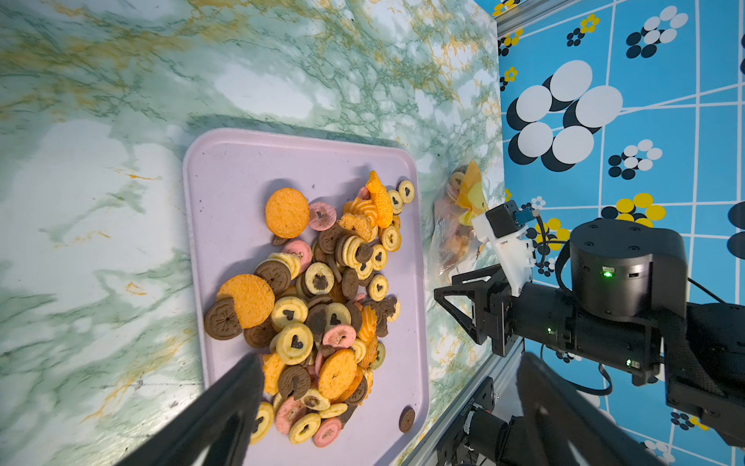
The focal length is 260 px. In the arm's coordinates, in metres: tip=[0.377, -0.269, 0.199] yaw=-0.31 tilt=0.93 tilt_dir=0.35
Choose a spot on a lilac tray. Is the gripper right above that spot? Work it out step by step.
Lilac tray: pixel (239, 164)
Spot straight below the gripper: (232, 293)
Error right in the picture ≈ 0.005 m
Error up in the picture ≈ 0.101 m
Picture right, in the arm's axes = (cos(yaw), sin(yaw)) = (cos(-0.31), sin(-0.31)) = (0.952, -0.305)
Picture up, in the arm's axes = (-sin(yaw), cos(yaw)) = (0.305, 0.952)
Move = error right × picture right + error up × picture up = 0.005 × (0.952, -0.305) + 0.101 × (0.305, 0.952) = (0.036, 0.095) m
New position = tip + move = (0.377, -0.269) + (0.036, 0.095) = (0.413, -0.174) m
Length of the move = √(0.036² + 0.095²) = 0.102 m
Lined up (within 0.02 m)? 0.102 ≥ 0.02, so no
